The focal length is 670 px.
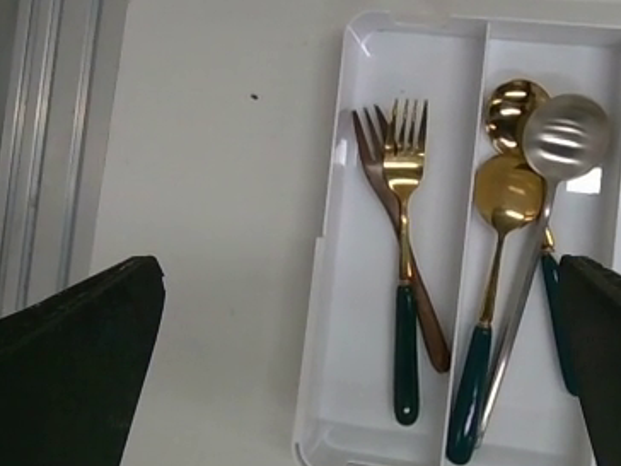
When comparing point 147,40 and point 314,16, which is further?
point 147,40

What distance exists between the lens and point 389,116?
0.401 m

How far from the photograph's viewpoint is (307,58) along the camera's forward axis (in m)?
0.418

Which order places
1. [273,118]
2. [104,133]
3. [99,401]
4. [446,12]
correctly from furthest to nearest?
[104,133] > [273,118] > [446,12] > [99,401]

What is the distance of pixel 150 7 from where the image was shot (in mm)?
443

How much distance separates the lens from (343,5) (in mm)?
411

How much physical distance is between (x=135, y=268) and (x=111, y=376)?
0.023 metres

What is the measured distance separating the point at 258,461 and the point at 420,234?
17.6 cm

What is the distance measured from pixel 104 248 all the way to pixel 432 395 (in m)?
0.231

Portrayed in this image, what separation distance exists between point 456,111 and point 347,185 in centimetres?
8.0

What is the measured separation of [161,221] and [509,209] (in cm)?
22.1

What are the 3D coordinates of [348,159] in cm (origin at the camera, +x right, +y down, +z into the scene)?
(2.4, -4.5, 40.8)

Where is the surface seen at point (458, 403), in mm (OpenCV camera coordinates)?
(86, 99, 386)

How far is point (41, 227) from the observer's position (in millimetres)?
483

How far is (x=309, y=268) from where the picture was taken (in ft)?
1.380

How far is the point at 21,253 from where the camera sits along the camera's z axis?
1.615 ft

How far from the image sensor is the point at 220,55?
432mm

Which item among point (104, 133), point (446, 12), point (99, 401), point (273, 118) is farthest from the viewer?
point (104, 133)

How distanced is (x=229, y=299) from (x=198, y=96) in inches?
5.19

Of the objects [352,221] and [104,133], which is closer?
[352,221]

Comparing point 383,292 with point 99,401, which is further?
point 383,292

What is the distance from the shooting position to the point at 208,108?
435 mm

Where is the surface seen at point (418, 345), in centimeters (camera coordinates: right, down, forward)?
(6.5, 6.7, 39.9)
